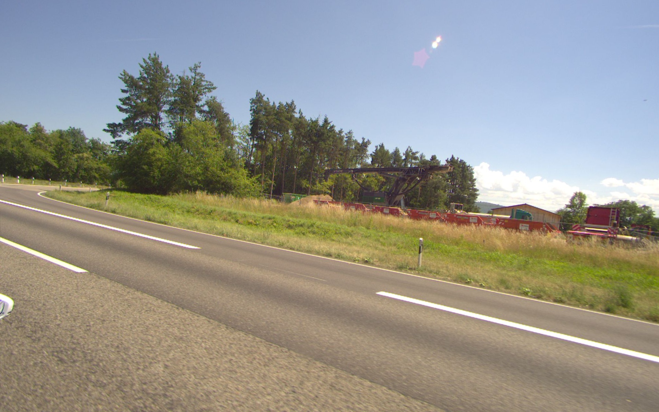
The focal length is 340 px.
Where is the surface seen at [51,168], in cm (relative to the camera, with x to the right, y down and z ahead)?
(-5578, -891, 6756)

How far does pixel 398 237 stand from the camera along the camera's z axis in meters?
19.0

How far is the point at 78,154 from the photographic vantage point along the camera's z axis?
242 feet

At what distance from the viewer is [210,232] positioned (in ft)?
51.2

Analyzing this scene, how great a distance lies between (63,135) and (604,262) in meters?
93.7

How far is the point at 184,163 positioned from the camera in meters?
41.3

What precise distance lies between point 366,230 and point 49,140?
77485mm

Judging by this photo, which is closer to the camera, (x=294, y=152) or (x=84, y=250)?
(x=84, y=250)

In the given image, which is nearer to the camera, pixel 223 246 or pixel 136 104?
pixel 223 246

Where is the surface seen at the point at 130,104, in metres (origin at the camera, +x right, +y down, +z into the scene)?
(-26.03, -13.80, 43.92)

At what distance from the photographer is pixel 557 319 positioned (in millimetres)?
6862

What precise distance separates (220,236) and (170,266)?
26.5 ft

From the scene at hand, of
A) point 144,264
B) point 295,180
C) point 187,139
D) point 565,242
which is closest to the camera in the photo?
point 144,264

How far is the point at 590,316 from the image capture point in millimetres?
7574

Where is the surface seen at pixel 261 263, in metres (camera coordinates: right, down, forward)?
(-1.83, 1.23, 8.92)

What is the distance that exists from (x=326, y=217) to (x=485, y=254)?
11.2 m

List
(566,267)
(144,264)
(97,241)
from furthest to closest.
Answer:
(566,267)
(97,241)
(144,264)

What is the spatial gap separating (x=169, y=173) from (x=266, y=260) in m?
36.8

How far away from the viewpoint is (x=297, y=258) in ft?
36.3

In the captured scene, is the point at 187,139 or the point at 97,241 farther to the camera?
the point at 187,139

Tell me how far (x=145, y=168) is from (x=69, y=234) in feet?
115

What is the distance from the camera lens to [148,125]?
146 ft

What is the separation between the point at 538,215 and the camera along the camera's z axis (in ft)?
194
